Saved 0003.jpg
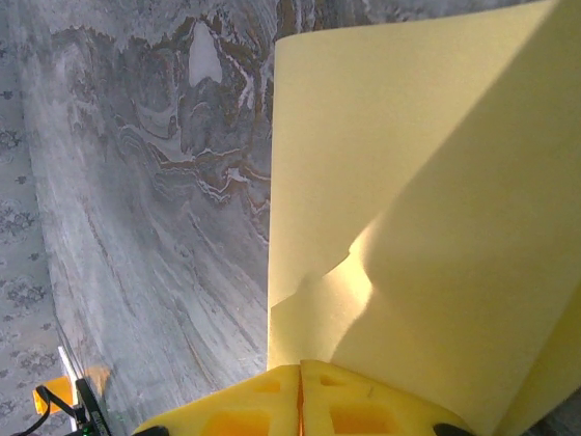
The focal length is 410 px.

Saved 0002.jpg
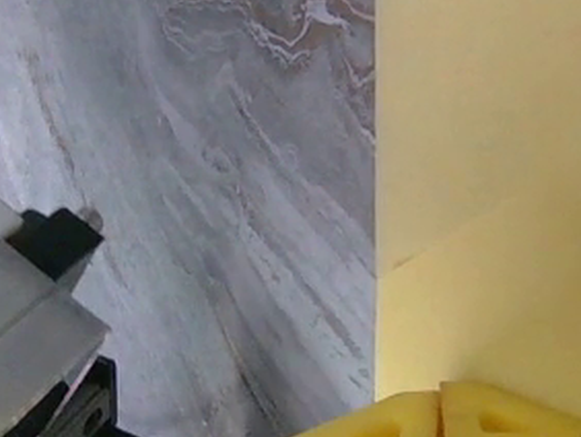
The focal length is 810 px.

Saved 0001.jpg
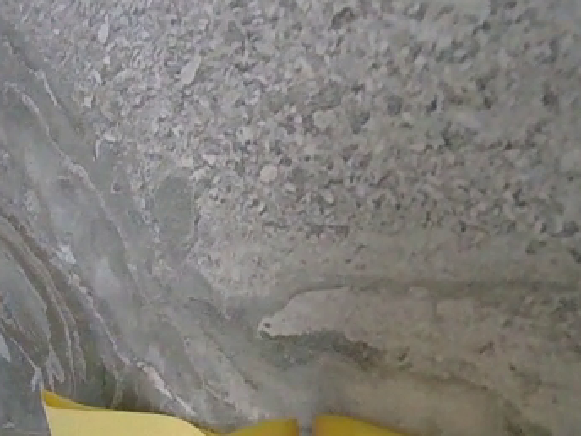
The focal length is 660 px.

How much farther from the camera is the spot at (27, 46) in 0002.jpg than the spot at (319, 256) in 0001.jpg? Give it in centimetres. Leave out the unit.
22.9
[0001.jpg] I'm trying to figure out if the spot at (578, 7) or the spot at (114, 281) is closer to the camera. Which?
spot at (578, 7)
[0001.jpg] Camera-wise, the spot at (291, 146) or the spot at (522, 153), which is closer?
spot at (522, 153)
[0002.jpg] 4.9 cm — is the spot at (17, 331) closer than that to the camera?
no
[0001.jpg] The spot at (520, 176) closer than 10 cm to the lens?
yes
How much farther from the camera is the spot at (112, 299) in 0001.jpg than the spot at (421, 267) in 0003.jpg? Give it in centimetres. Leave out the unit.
5.8
